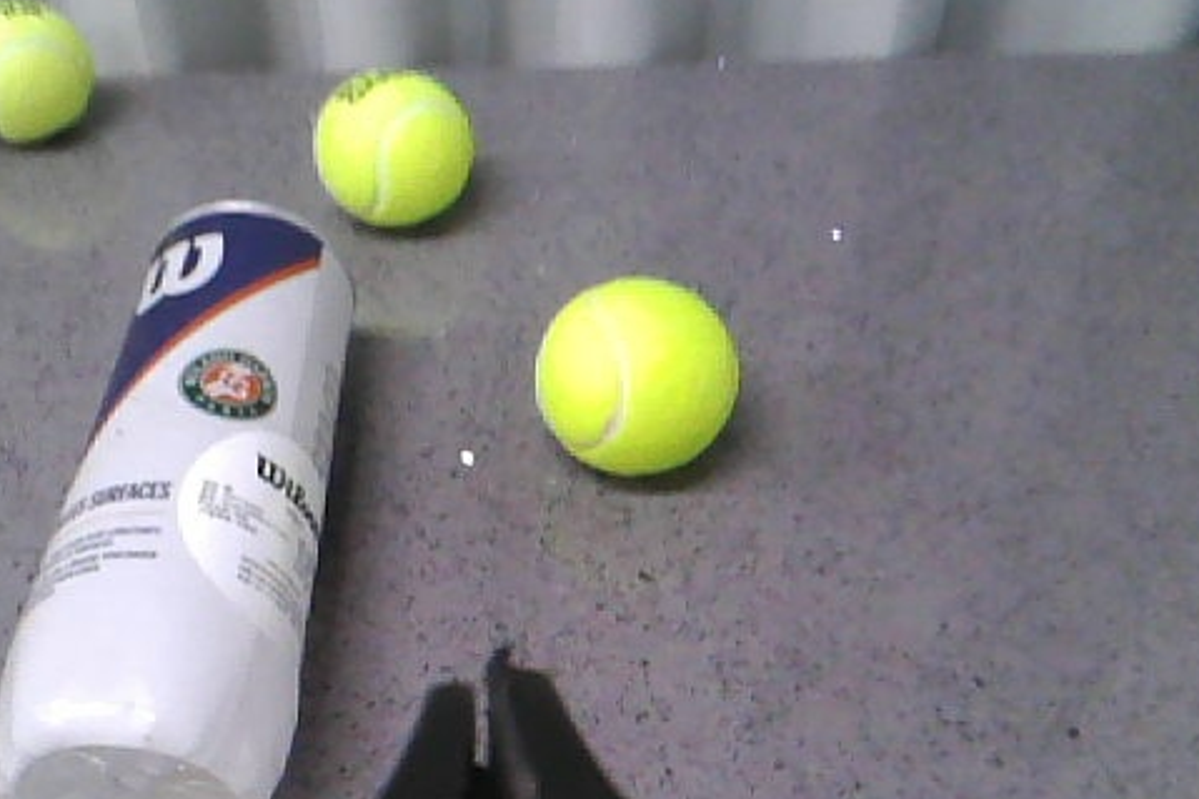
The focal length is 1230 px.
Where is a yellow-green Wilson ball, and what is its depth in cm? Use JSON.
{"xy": [639, 366], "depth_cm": 38.6}
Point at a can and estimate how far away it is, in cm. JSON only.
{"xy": [143, 717], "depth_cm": 28.4}
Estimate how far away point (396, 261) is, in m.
0.527
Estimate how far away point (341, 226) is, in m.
0.549
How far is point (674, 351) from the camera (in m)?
0.389
